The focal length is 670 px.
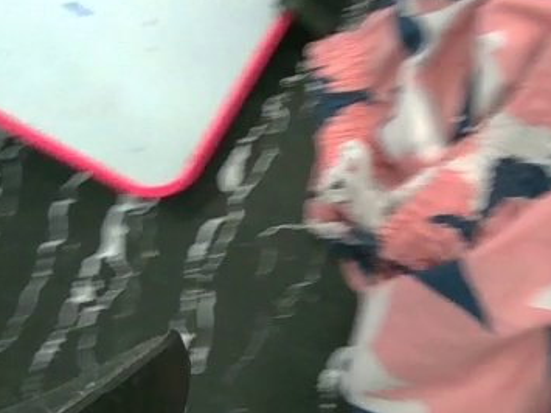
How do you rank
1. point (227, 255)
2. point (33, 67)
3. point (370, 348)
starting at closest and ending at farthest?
point (370, 348) → point (33, 67) → point (227, 255)

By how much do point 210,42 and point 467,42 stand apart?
0.130 meters

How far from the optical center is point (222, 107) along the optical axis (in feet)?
1.203

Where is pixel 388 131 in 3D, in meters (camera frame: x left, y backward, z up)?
(-0.053, -0.311, 0.035)

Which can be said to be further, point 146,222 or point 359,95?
point 146,222

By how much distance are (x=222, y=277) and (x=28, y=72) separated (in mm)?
132

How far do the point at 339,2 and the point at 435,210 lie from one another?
16.6 cm

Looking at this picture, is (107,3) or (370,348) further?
(107,3)

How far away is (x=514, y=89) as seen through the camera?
0.270 meters

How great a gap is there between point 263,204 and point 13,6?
14.4 centimetres

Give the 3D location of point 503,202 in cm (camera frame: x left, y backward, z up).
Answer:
(-9.6, -27.2, 0.2)

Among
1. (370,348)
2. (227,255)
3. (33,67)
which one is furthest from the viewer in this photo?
(227,255)

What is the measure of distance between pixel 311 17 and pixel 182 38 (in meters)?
0.065

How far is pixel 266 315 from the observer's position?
1.159ft

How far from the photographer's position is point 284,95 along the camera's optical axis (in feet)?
1.255

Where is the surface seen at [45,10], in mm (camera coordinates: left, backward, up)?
(99, -325, 85)

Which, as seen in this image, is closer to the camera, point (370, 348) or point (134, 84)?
point (370, 348)

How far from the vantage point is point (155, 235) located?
387 mm

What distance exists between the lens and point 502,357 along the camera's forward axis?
27.8cm

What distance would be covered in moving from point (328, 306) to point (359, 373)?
0.056 meters

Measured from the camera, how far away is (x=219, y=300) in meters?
0.364

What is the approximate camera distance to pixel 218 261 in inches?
14.58

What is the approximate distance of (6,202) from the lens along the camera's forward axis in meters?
0.423
